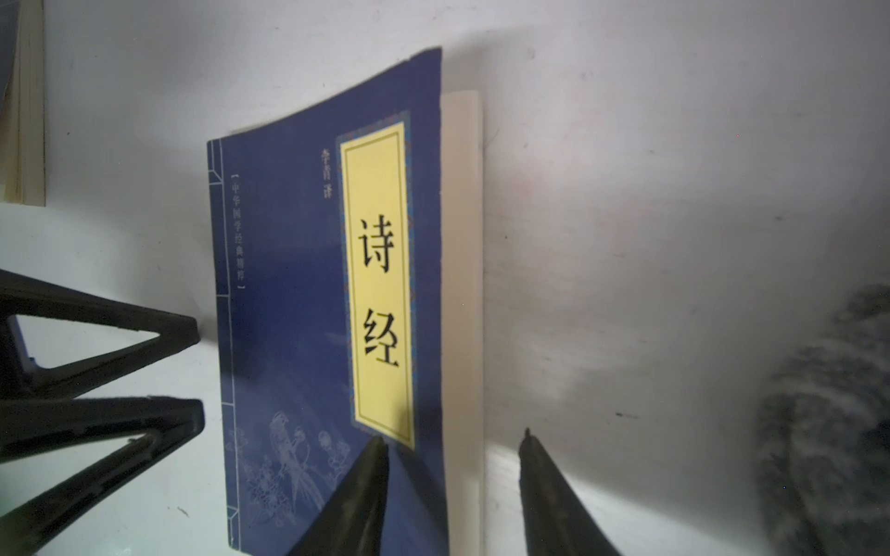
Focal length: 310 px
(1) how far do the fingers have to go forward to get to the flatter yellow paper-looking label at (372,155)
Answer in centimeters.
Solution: 3 centimeters.
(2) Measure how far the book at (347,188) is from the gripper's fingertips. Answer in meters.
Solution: 0.08 meters.
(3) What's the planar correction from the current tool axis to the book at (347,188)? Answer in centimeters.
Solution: Left: 3 centimeters, up: 7 centimeters.
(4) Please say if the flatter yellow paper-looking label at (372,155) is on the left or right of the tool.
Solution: Left.
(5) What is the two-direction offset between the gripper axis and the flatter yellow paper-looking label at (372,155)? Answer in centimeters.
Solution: Left: 2 centimeters, up: 8 centimeters.
